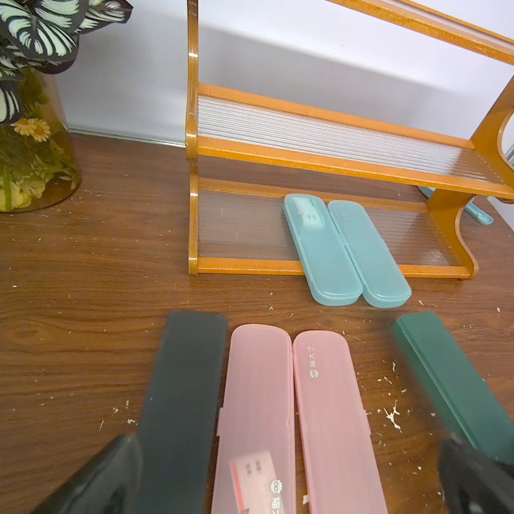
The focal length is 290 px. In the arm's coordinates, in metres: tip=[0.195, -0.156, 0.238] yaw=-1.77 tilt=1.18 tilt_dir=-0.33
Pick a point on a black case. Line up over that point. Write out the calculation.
Black case: at (184, 390)
Spot straight below the gripper: (229, 497)
Offset right in the image ≈ -0.055 m
Offset up in the image ≈ 0.079 m
Image right, in the arm's axes = (cos(yaw), sin(yaw)) = (cos(-1.77), sin(-1.77)) = (-0.198, -0.980)
Image up, in the arm's axes = (-sin(yaw), cos(yaw)) = (0.980, -0.198)
Move = offset right × image right + offset up × image up = -0.055 × (-0.198, -0.980) + 0.079 × (0.980, -0.198) = (0.088, 0.038) m
New position = tip + move = (0.195, -0.156) + (0.088, 0.038) = (0.283, -0.118) m
Distance to move = √(0.088² + 0.038²) = 0.096 m
Lined up already (within 0.02 m)? 0.096 ≥ 0.02, so no
